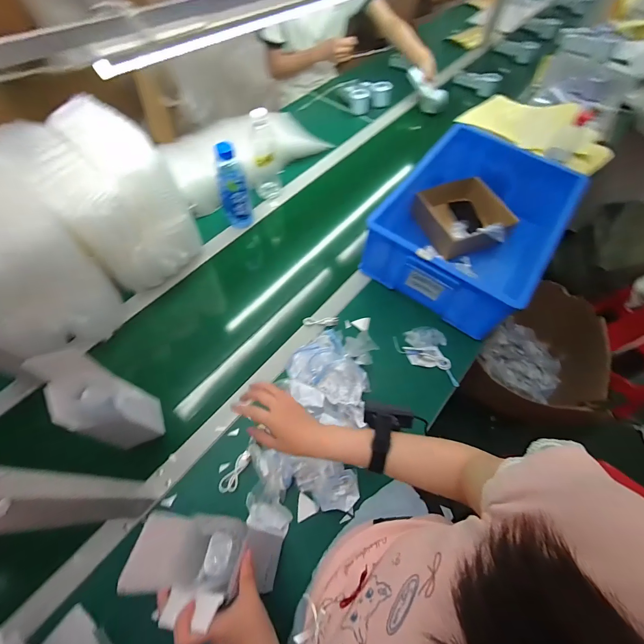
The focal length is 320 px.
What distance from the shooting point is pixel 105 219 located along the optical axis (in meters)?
0.58

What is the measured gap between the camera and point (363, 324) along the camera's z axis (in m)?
0.72

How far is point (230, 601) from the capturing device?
0.36 meters

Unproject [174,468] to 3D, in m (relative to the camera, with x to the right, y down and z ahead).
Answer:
(-0.268, 0.266, 0.582)

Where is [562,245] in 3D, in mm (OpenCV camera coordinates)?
(1278, -407, 1700)

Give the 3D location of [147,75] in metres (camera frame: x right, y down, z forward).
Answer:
(-0.671, -0.947, 1.231)

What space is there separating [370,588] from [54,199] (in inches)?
27.25

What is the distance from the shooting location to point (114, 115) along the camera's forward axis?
66.3 centimetres

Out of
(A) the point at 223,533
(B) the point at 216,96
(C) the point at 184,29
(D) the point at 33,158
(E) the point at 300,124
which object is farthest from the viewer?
(B) the point at 216,96

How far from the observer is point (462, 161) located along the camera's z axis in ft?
2.86

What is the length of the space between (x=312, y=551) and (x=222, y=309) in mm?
768

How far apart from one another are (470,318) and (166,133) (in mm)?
1420

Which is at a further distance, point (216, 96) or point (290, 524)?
point (216, 96)

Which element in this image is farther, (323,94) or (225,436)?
(323,94)

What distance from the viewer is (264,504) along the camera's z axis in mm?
535

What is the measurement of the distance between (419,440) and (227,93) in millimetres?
1690

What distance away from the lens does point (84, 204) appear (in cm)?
54.7

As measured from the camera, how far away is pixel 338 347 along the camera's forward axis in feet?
2.21

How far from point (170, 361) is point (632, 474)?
1.59 metres

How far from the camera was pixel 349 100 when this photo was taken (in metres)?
1.10

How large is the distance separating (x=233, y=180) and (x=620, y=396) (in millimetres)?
1687

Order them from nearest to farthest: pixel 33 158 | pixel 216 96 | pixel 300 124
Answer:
pixel 33 158
pixel 300 124
pixel 216 96

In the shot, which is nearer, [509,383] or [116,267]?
[116,267]
